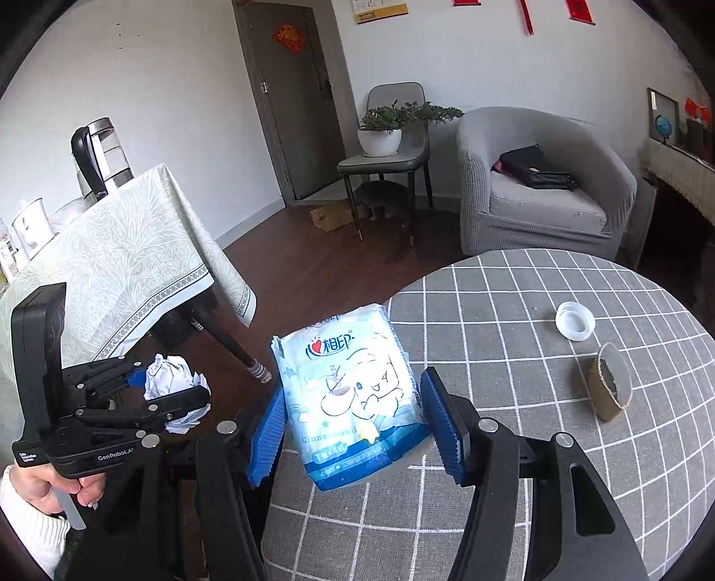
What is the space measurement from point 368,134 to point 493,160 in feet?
1.99

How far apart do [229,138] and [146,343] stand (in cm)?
151.8

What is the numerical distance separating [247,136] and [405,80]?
1269mm

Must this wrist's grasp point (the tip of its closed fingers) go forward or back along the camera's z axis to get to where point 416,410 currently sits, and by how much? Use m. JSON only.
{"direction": "back", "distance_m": 0.033}

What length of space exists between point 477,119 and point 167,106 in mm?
1816

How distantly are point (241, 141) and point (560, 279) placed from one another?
2.20m

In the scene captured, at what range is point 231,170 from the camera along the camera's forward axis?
173.2 cm

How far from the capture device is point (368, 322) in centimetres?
11.9

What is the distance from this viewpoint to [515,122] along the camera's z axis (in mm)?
941

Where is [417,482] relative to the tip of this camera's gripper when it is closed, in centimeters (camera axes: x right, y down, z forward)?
(3.5, 7.0, 0.5)

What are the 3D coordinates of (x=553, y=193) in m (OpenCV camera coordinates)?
(0.746, -0.411, 0.786)

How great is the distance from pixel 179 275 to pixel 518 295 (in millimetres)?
573

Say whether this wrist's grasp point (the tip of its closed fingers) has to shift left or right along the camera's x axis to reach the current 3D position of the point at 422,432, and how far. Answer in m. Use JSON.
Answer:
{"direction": "right", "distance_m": 0.024}

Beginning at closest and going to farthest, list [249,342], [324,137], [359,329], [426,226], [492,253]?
[359,329] < [492,253] < [249,342] < [426,226] < [324,137]

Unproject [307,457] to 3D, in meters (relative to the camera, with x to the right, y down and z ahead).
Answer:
(-0.018, 0.058, 0.089)

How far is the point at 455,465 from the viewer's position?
2.59 inches

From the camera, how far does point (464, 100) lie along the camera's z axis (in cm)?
107.8

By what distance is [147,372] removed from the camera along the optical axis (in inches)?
6.57

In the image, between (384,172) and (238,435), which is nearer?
(238,435)

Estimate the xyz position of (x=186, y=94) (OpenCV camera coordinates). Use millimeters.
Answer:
(-1148, -1389, 1173)

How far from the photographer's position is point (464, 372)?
18.6cm

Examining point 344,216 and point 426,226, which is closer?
point 426,226

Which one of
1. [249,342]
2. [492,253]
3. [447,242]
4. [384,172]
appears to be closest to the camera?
[492,253]

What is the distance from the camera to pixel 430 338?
216mm

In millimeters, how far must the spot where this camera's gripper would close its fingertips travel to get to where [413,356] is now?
89

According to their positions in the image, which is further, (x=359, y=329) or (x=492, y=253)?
(x=492, y=253)

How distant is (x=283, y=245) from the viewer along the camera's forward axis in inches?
64.55
